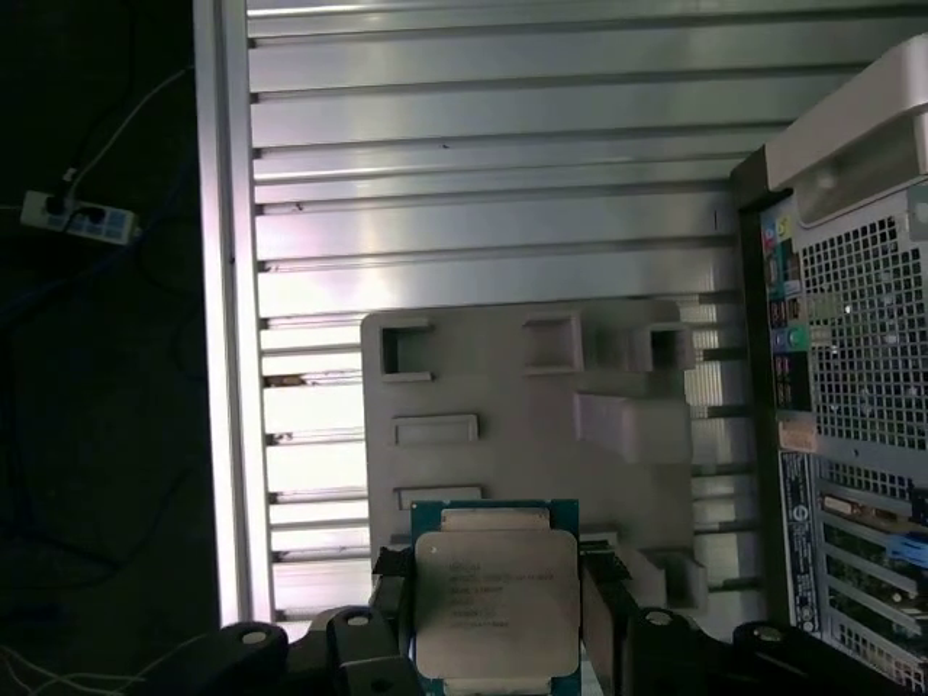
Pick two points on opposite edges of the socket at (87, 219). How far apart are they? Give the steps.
Physical span ≈ 24.8 cm
Opposite edges: (22, 206), (137, 230)
Span in pixels = sqrt((137 - 22)^2 + (230 - 206)^2) = 117 px
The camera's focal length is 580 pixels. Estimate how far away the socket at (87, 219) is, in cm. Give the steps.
Depth = focal length * physical span / span in pixels = 580 * 24.8 / 117 = 122.9 cm
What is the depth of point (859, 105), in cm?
26.5
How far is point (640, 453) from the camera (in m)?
0.248
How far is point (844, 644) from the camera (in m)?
0.355
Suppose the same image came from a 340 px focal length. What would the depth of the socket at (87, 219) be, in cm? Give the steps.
Depth = focal length * physical span / span in pixels = 340 * 24.8 / 117 = 72.1 cm
